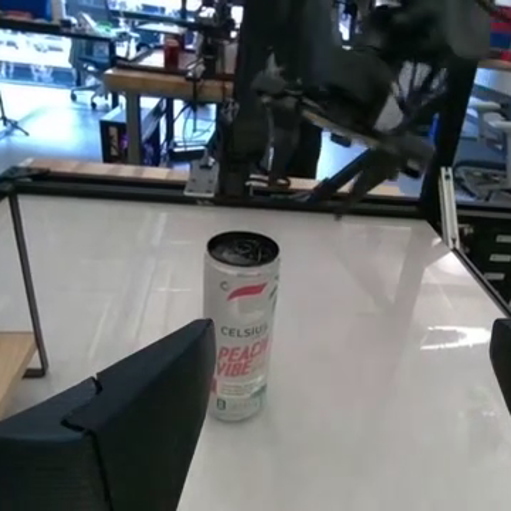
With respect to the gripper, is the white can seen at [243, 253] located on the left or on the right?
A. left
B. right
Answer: A
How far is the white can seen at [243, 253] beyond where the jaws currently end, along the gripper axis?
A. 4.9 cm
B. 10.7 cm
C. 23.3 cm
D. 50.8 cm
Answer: C
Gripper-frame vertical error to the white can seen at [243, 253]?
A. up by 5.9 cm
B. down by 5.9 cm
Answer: B
